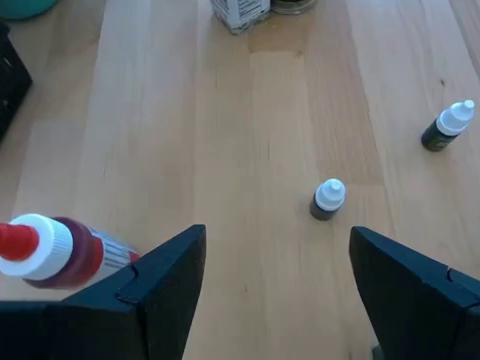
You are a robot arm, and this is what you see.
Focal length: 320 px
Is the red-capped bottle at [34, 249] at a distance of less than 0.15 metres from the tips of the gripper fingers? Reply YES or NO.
YES.
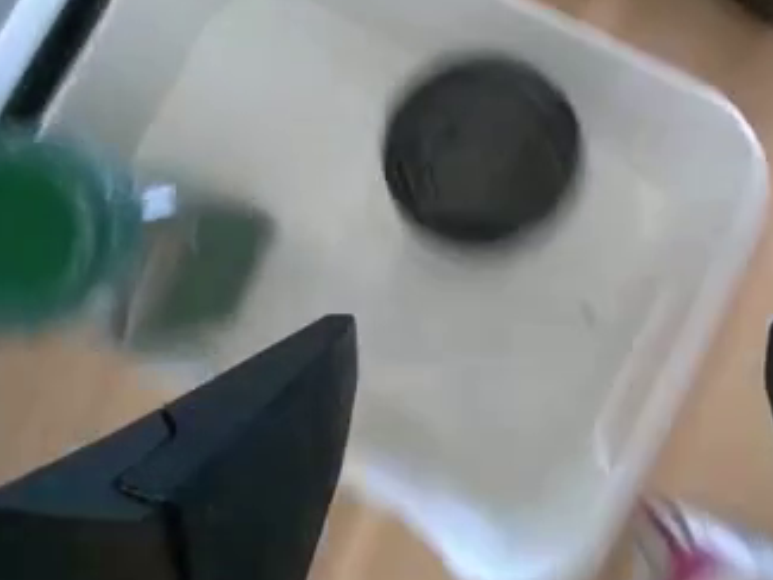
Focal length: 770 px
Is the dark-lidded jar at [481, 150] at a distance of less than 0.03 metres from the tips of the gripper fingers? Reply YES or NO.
NO.
